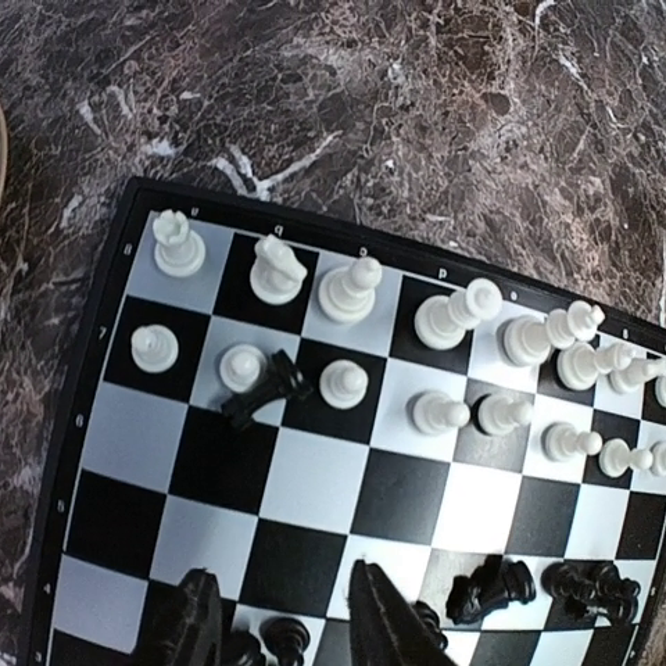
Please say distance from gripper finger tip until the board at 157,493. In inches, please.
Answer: 2.9 in
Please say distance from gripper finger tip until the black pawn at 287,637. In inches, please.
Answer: 2.6 in
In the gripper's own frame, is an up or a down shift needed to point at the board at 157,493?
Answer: down
